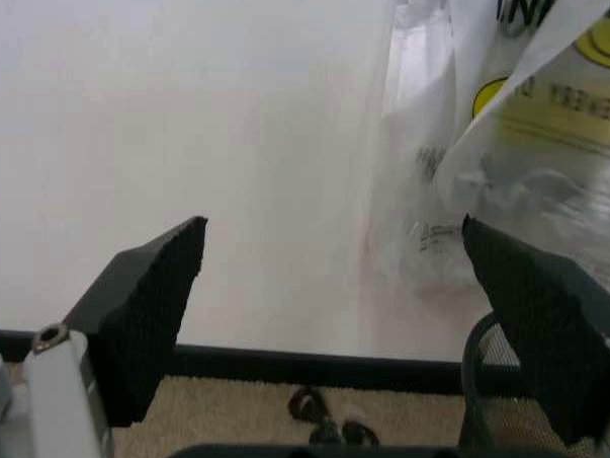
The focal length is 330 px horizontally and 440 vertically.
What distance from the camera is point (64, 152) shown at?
0.454m

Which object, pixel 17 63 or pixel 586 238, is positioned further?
pixel 17 63

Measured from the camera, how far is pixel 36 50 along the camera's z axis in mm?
411

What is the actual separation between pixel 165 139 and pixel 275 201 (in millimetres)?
161

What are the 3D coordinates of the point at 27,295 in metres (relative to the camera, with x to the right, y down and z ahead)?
(-0.451, 0.081, 0.534)

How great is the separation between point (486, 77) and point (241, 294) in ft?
1.320

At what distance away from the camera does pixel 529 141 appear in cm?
38.8

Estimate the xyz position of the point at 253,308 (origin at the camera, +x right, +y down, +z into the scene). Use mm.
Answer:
(-82, 96, 530)

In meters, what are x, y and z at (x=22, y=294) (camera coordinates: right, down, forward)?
(-0.458, 0.079, 0.534)

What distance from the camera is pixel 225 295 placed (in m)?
0.523

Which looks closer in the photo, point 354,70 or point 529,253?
point 529,253

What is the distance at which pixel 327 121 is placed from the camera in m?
0.431

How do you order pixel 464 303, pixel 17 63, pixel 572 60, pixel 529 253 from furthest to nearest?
pixel 464 303 > pixel 17 63 > pixel 572 60 > pixel 529 253

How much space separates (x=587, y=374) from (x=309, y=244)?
1.382 feet

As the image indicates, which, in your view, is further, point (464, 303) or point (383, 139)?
point (464, 303)

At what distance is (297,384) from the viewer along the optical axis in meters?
0.570

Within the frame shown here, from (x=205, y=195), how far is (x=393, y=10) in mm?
302

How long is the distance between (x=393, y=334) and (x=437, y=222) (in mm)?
182

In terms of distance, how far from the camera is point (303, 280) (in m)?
0.511

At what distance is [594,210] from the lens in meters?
0.340

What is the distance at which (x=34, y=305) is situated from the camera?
0.540 meters

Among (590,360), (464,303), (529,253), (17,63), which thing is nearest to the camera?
(590,360)

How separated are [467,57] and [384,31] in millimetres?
97
